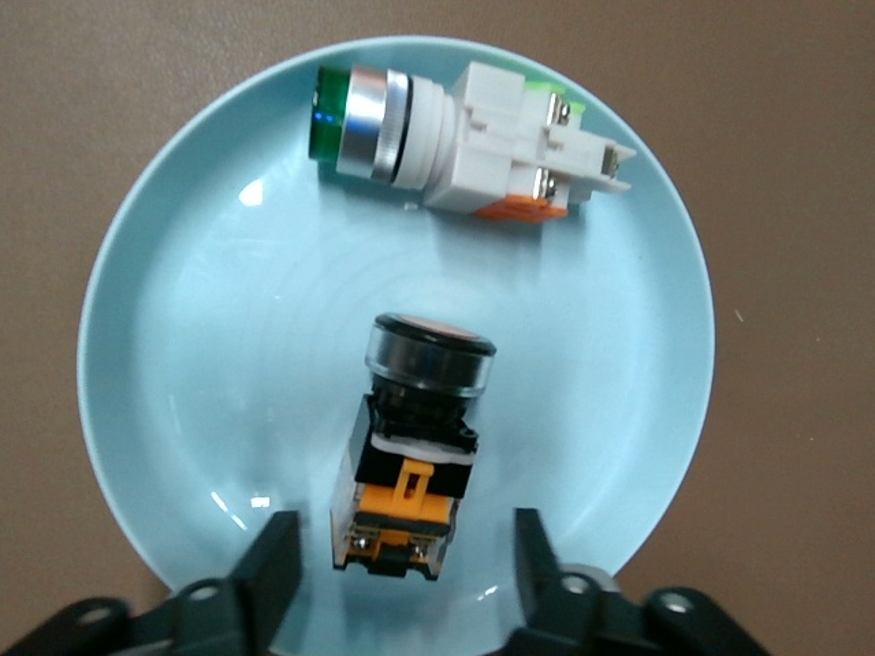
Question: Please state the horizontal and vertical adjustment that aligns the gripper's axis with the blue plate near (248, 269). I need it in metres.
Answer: 0.045m to the left / 0.081m up

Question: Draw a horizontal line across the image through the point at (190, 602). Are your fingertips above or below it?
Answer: above

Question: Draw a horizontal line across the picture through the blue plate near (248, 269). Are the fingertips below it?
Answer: yes

